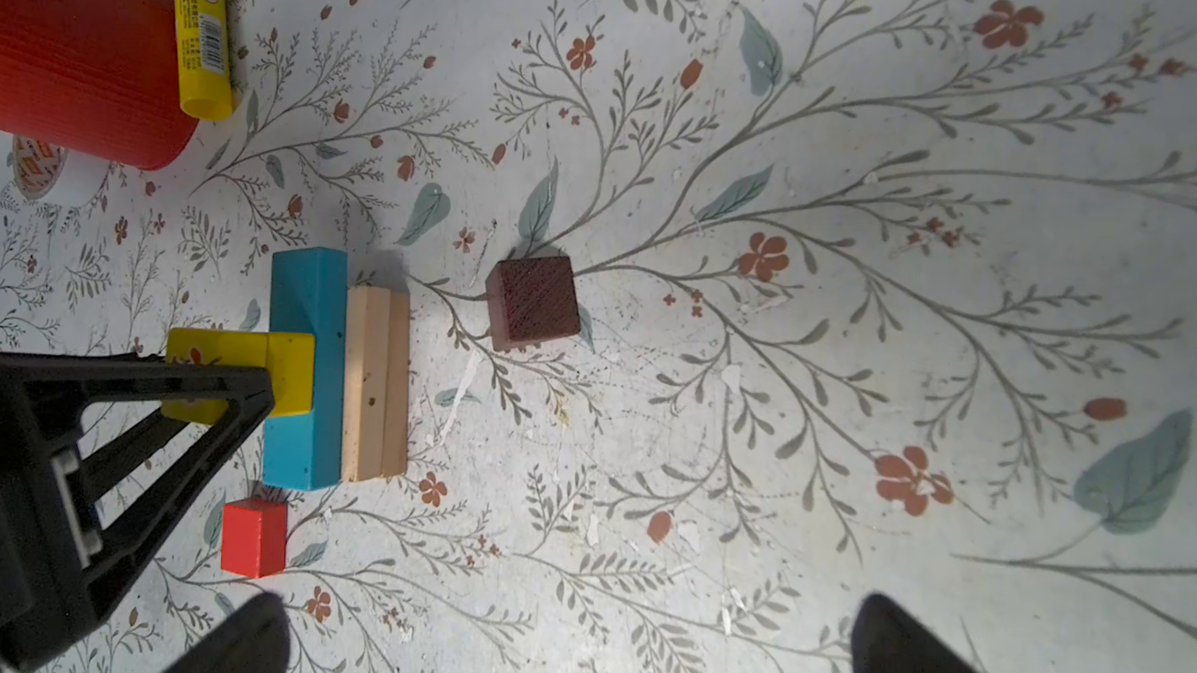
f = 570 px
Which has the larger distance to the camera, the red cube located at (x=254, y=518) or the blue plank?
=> The red cube.
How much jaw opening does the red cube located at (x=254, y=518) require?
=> 3.2 centimeters.
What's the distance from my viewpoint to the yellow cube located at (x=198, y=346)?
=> 20.4 centimeters.
